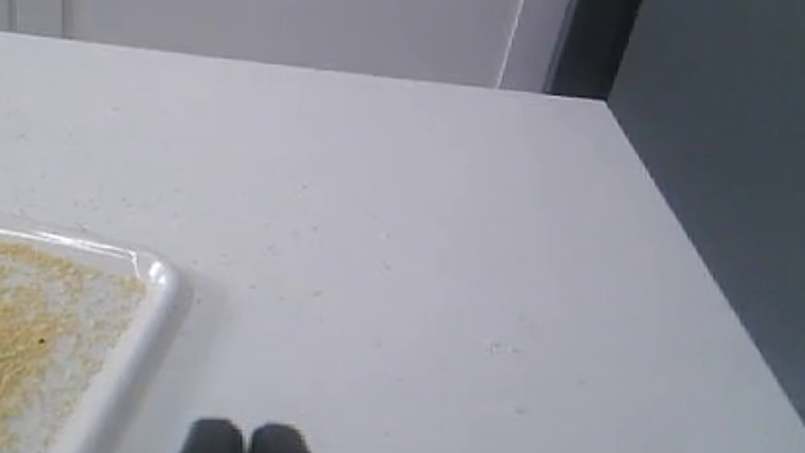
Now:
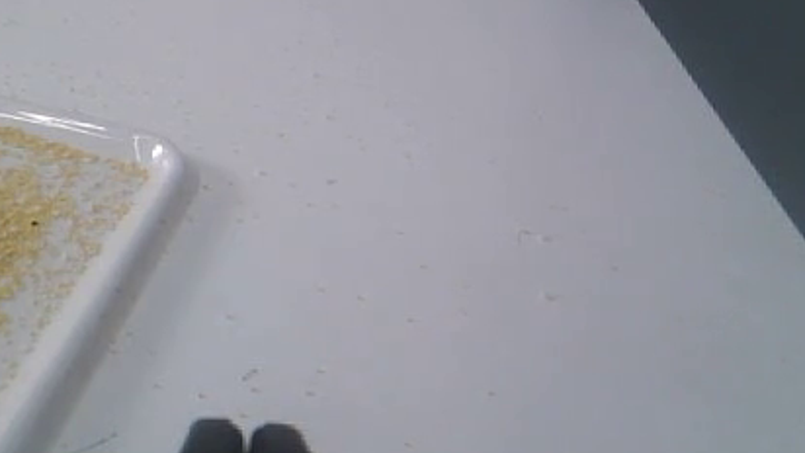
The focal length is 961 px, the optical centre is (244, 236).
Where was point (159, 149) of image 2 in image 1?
[156, 266]
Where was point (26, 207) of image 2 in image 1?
[33, 325]
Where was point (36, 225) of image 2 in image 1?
[42, 343]
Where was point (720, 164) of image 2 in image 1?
[680, 274]
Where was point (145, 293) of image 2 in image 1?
[143, 410]
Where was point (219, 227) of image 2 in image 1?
[212, 342]
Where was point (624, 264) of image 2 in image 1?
[588, 376]
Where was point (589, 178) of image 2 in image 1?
[557, 289]
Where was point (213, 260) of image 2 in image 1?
[207, 376]
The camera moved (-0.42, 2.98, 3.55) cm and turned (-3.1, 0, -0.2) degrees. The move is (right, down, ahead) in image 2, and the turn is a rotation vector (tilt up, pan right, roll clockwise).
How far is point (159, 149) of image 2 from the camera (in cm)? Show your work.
Same point in image 1: (156, 266)
Lens distortion: small
Without the rotation = (156, 266) rotated by (3.1, 0, 0.2) degrees = (156, 214)
Shift in y = 214 - 149 = 65 px
Pixels from centre = 214 - 236 = -22 px
Depth = (focal length × move down - pixels from centre × move ahead) / shift = (961 × 2.98 - (-22) × 3.55) / 65 = (2863.78 - (-78.1)) / 65 = 2941.88 / 65 = 45.3 cm
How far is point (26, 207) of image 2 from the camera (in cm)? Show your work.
Same point in image 1: (33, 325)
Lens distortion: small
Without the rotation = (33, 325) rotated by (3.1, 0, 0.2) degrees = (34, 272)
Shift in y = 272 - 207 = 65 px
Pixels from centre = 272 - 236 = 36 px
Depth = (focal length × move down - pixels from centre × move ahead) / shift = (961 × 2.98 - 36 × 3.55) / 65 = (2863.78 - 127.8) / 65 = 2735.98 / 65 = 42.1 cm
